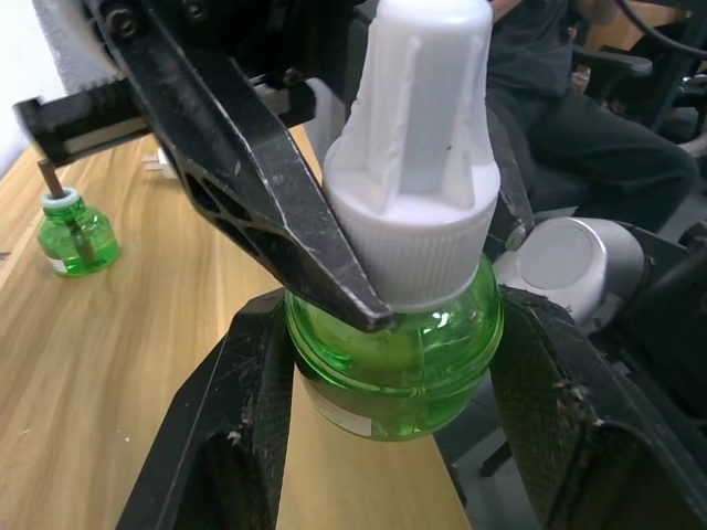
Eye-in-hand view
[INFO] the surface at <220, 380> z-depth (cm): 6
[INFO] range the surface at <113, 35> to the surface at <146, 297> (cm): 22
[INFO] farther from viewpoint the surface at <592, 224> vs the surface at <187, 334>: surface at <592, 224>
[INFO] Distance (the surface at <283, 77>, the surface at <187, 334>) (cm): 18
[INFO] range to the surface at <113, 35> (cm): 7
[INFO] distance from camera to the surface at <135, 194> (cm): 37
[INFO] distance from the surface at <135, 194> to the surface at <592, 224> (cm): 36
